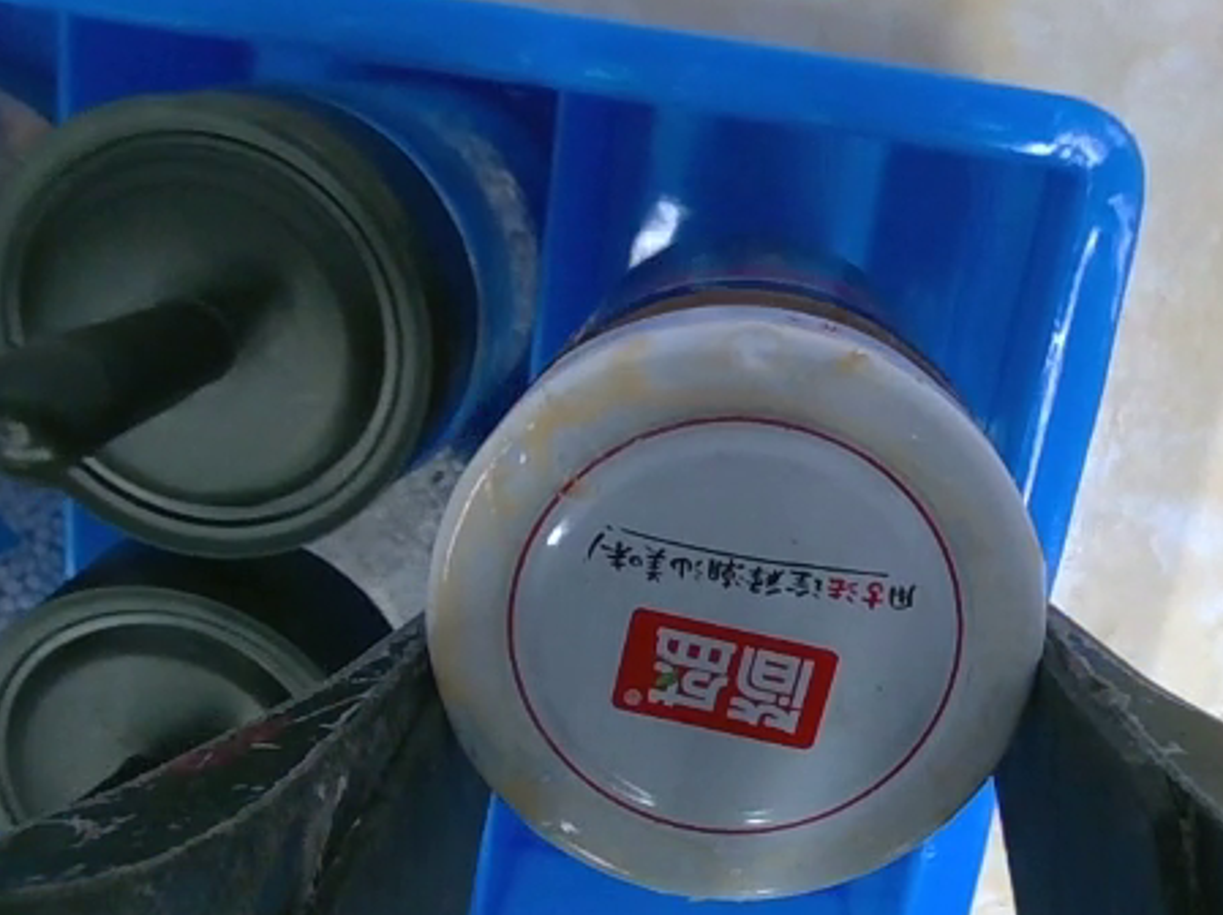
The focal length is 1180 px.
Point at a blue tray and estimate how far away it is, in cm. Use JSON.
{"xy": [113, 9], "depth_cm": 16.7}
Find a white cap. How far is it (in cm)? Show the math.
Position in the image: (736, 567)
Endpoints: (525, 819), (948, 395)
Span in the image = √((948 − 525)² + (819 − 395)²) = 599 px
True span ≈ 6.0 cm
Distance = focal length × true span / span in the image = 1180 × 6.0 / 599 = 11.8 cm
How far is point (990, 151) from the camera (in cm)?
17.4
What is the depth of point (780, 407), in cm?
11.1
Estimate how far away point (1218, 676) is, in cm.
29.2
